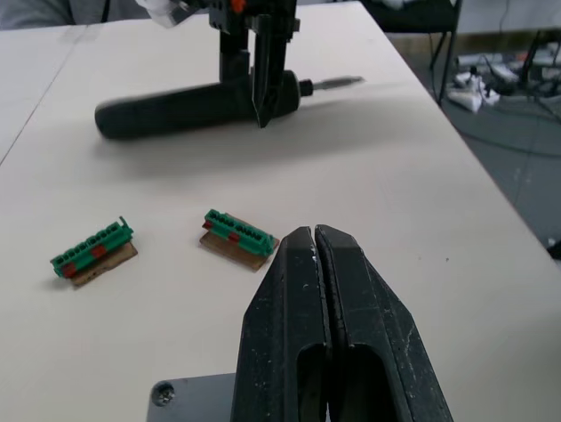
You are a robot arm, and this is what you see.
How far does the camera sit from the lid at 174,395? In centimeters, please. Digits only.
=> 10.7
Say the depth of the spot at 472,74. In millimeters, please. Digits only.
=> 1327
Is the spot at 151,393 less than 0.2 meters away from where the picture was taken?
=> Yes
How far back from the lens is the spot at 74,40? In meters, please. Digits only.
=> 0.474
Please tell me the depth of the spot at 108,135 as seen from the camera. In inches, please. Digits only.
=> 11.3
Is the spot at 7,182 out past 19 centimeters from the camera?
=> Yes
